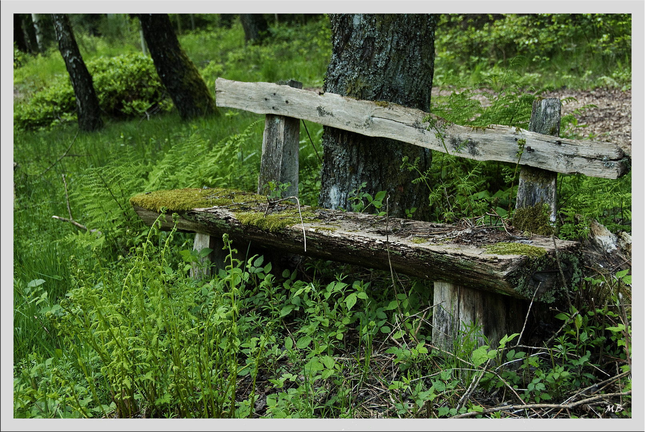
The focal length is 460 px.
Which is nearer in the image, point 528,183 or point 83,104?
point 528,183

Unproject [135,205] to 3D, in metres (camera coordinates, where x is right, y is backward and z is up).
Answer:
(-1.40, -3.47, 0.08)

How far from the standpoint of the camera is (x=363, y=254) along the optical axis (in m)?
2.45

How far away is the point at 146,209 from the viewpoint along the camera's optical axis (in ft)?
11.2

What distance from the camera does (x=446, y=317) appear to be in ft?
7.91

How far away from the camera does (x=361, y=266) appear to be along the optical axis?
9.84 ft

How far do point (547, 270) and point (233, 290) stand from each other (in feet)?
4.66

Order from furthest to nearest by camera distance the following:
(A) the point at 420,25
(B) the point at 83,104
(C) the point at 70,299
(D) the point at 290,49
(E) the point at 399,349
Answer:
1. (D) the point at 290,49
2. (B) the point at 83,104
3. (A) the point at 420,25
4. (E) the point at 399,349
5. (C) the point at 70,299

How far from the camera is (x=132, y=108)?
9383 mm

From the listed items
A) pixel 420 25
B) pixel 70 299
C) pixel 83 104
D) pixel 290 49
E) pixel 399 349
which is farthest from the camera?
pixel 290 49

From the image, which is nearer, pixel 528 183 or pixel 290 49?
pixel 528 183

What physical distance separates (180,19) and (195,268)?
2222cm

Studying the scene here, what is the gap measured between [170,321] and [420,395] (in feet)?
3.73

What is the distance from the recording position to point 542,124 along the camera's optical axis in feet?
8.81

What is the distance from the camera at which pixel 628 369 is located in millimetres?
2023

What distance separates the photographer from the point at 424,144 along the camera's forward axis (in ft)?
9.62

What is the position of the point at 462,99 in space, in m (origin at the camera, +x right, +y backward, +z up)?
(1.17, -3.90, 0.98)

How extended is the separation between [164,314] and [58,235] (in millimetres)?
3129

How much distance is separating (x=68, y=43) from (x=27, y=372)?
23.6 ft

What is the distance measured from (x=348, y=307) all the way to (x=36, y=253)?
292 centimetres

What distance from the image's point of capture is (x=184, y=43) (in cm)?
1811

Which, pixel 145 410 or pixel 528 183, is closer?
pixel 145 410

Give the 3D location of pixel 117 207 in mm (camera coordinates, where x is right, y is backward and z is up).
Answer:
(-1846, -4184, 81)
